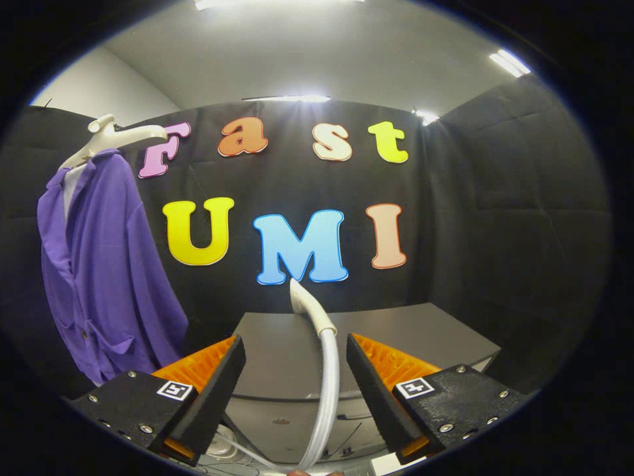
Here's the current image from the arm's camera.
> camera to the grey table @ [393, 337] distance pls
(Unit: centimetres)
The depth is 37.7 centimeters.
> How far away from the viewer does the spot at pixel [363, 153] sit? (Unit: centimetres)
Somewhere near 89.1 centimeters.
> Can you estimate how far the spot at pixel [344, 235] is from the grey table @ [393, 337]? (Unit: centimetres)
They're about 52.7 centimeters apart.
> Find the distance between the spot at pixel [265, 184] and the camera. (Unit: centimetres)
About 83.3 centimeters from the camera.
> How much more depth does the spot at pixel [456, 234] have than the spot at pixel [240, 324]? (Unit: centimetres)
The spot at pixel [456, 234] sits 37.1 centimeters further back.
